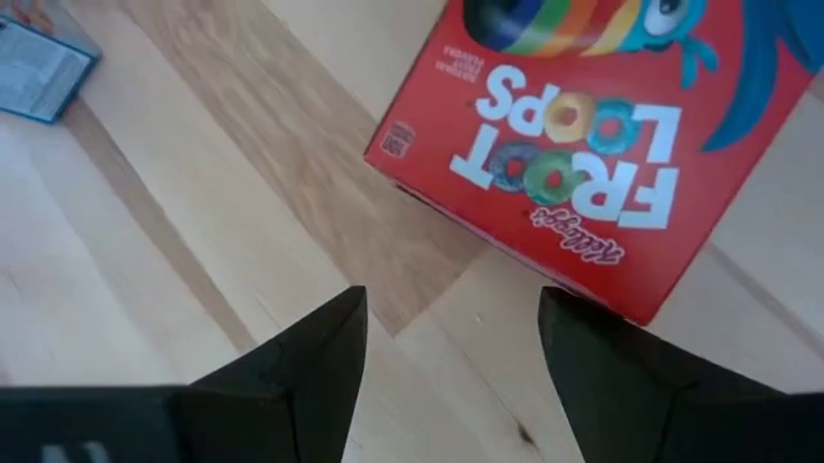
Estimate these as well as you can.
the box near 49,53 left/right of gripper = left
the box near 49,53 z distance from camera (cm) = 17.4
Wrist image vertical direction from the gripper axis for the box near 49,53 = up
